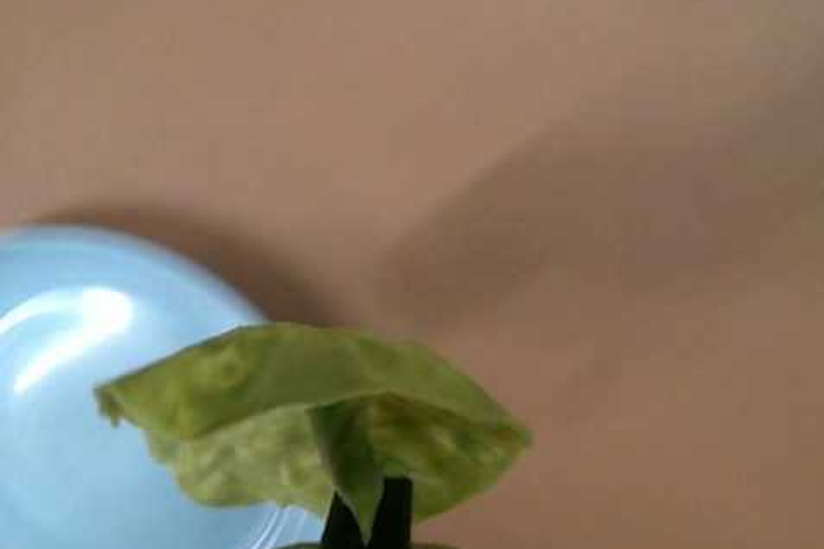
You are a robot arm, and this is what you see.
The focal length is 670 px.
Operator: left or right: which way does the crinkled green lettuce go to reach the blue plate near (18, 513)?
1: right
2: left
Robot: 2
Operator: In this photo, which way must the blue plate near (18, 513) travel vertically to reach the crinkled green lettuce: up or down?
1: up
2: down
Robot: 1
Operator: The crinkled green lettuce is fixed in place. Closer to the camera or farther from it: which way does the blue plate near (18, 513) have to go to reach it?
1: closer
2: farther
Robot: 1
